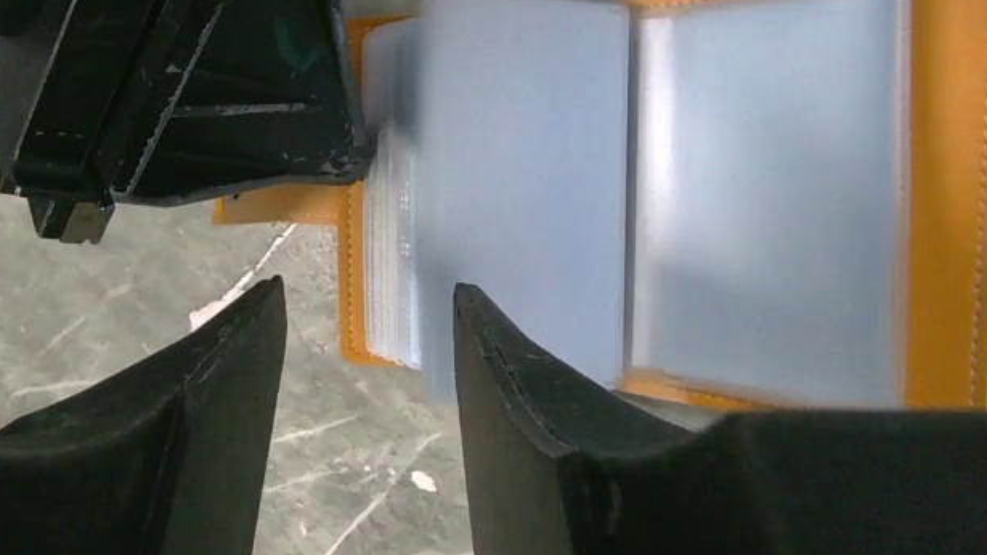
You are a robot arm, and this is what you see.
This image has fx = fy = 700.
I need to center on the sleeves at column 766, row 180. Shift left or right? Reply in plain English. It may not be in the frame, in which case answer "absent". -> Hmm, right.
